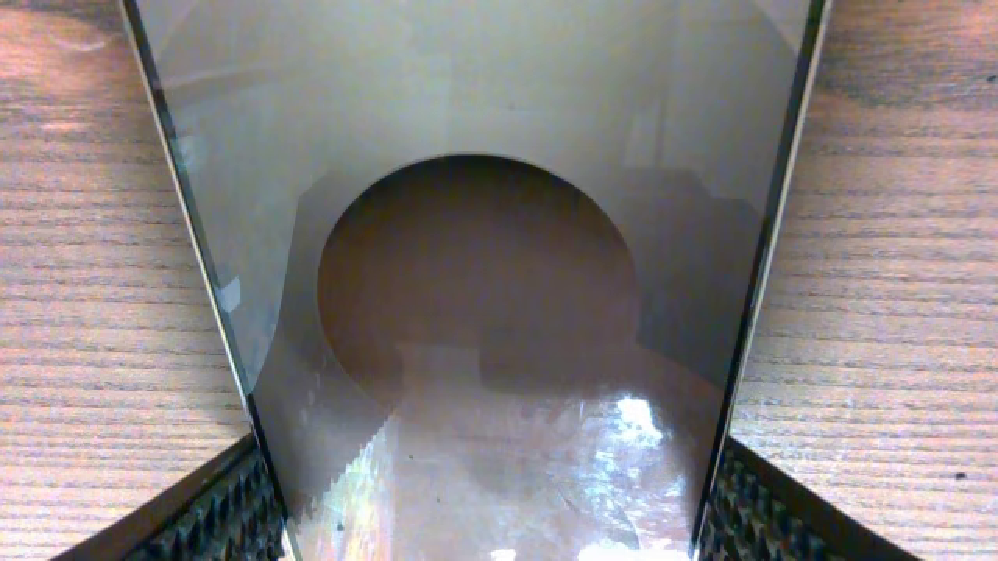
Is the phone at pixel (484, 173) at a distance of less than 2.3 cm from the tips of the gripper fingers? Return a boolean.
False

